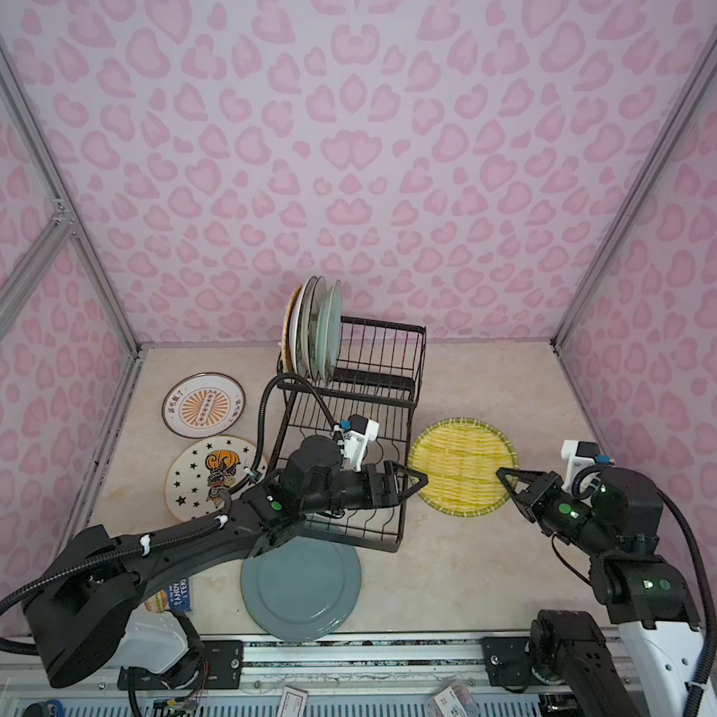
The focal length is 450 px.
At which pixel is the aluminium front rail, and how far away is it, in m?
(303, 664), 0.764 m
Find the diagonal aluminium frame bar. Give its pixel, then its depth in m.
(57, 229), 0.896 m
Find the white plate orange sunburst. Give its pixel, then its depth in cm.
(198, 404), 109.2 cm
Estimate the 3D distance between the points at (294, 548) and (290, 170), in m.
0.759
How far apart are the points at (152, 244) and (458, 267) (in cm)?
72.8
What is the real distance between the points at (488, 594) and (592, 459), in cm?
34.2
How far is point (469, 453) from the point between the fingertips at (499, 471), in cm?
5.9
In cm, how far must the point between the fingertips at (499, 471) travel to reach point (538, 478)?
7.2
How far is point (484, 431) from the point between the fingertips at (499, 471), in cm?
7.4
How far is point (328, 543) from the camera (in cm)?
87.0
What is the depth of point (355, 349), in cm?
92.9
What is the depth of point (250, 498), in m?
0.600
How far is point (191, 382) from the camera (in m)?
1.125
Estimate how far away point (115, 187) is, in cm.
92.5
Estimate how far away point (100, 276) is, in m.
1.062
